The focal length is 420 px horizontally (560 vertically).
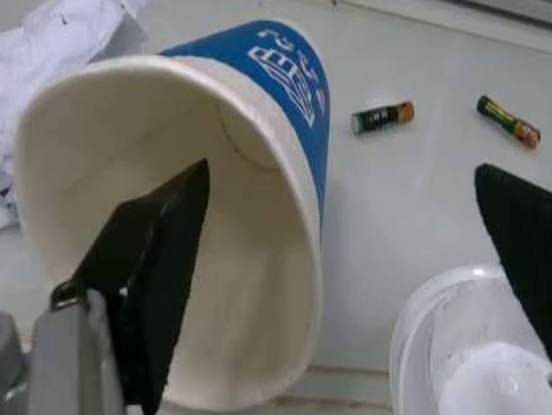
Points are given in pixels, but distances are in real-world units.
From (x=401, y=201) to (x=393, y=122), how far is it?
0.056 metres

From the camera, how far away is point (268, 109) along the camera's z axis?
10.3 centimetres

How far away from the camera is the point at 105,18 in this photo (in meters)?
0.194

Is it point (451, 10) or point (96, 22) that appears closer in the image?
point (96, 22)

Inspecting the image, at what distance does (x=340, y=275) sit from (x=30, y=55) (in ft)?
0.483

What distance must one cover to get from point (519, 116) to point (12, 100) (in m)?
0.291

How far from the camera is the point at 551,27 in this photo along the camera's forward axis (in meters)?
0.397

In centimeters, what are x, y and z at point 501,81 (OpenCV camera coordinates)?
(17.5, -7.3, 30.7)

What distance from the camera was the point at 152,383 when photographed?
0.087 m

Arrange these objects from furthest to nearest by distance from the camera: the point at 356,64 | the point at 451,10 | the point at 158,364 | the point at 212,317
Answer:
the point at 451,10, the point at 356,64, the point at 212,317, the point at 158,364

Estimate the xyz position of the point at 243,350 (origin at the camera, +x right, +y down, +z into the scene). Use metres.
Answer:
(-0.010, 0.034, 0.134)

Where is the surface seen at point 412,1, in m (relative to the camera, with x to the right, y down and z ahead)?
(0.143, -0.160, 0.416)

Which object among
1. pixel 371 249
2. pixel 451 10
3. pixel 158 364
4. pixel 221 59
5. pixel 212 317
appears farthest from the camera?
pixel 451 10

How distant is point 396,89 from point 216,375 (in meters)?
0.210

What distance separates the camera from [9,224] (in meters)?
0.179

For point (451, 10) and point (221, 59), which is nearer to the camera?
point (221, 59)

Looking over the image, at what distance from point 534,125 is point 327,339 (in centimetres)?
20.7

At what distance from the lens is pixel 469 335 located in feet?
0.483

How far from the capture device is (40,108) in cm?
11.3

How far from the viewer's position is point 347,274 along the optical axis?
0.174 meters

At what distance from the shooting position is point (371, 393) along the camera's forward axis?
139 mm

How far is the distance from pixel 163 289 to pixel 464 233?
0.491 feet
